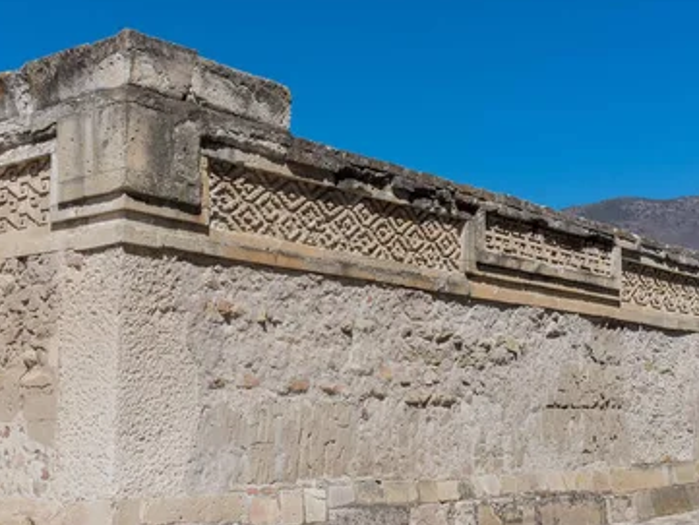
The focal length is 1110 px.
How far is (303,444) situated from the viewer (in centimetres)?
613

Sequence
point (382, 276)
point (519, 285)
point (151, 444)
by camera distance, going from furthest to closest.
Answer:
point (519, 285)
point (382, 276)
point (151, 444)

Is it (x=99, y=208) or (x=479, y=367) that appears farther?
(x=479, y=367)

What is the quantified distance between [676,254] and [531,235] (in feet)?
8.15

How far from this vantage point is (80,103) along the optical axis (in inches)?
217

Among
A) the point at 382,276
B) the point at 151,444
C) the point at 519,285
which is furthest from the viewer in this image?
the point at 519,285

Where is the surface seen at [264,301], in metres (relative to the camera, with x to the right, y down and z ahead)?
(-0.46, 0.21, 5.99)

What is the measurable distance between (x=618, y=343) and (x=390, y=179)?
3155mm

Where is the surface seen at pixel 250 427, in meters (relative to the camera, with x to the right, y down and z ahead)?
(-0.52, 0.86, 5.83)

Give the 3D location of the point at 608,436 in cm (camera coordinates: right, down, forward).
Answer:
(206, 138, 880)

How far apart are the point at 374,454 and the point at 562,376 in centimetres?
229

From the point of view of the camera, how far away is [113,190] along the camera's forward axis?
525 centimetres

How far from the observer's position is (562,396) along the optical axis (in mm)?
8326

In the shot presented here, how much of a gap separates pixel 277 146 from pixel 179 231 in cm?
88

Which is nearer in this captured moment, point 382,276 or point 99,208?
point 99,208

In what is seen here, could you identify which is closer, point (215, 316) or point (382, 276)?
point (215, 316)

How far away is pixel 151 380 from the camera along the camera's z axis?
5327mm

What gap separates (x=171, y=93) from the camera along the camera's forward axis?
5644mm

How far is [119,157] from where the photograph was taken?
528cm

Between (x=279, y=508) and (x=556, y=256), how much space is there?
356cm

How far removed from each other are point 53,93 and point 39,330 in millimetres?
1224

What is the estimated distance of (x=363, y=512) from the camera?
6.33 m

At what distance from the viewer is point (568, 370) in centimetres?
844
